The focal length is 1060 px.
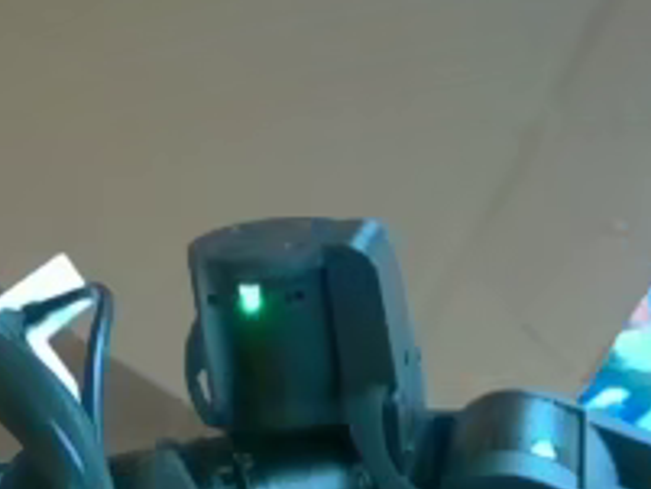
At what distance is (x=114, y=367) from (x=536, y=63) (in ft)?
1.507

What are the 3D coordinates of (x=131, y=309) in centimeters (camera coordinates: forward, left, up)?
(98.0, 18.3, -6.1)

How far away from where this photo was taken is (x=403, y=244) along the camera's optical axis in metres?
0.917

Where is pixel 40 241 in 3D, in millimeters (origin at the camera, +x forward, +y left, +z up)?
(978, 271, 1)

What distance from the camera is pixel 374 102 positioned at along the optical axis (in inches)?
34.93

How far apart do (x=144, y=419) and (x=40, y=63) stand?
1.099 ft

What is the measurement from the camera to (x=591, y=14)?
0.838m

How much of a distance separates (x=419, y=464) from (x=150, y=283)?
0.618m

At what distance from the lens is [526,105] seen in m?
0.867

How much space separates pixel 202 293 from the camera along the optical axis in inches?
14.58

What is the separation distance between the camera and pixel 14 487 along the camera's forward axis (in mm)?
83

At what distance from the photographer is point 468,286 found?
3.016 ft

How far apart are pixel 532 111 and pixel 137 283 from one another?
1.236 feet

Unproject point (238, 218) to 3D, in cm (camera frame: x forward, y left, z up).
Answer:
(93.6, 8.0, 2.3)

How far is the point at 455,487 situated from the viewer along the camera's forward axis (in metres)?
0.358

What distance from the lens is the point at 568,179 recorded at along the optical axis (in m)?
0.879

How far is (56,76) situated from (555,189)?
0.436 meters
